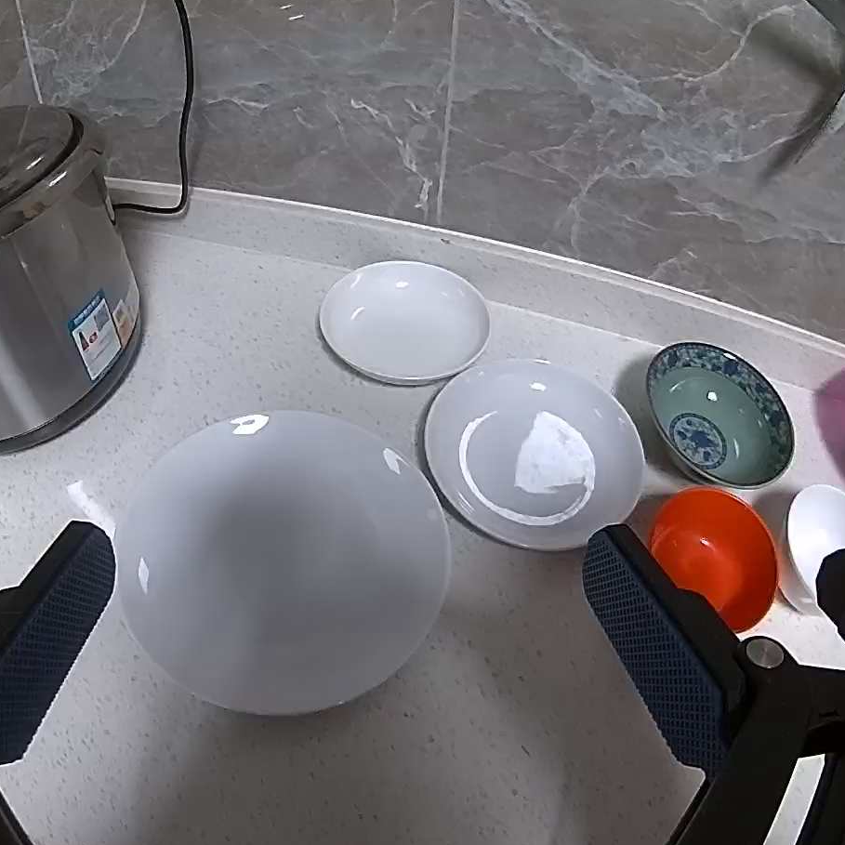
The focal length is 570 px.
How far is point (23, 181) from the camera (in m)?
0.30
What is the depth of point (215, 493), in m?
0.39
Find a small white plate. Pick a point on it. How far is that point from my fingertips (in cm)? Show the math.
Where the fingertips would meet: pixel (346, 516), depth: about 13.1 cm
Small white plate: pixel (405, 322), depth: about 50.5 cm
Forward = object depth - fingertip depth = 50.5 - 13.1 = 37.4 cm
Right of the fingertips: about 5.1 cm
Down from the fingertips: about -7.4 cm
Total distance = sqrt(forward^2 + right^2 + down^2) = sqrt(37.4^2 + 5.1^2 + (-7.4)^2) = 38.5 cm
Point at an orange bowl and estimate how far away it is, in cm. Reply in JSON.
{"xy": [715, 557], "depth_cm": 33.6}
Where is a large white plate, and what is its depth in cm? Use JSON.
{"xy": [283, 561], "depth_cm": 35.6}
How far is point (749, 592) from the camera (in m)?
0.30
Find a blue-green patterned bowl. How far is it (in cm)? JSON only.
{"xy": [719, 415], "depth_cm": 42.0}
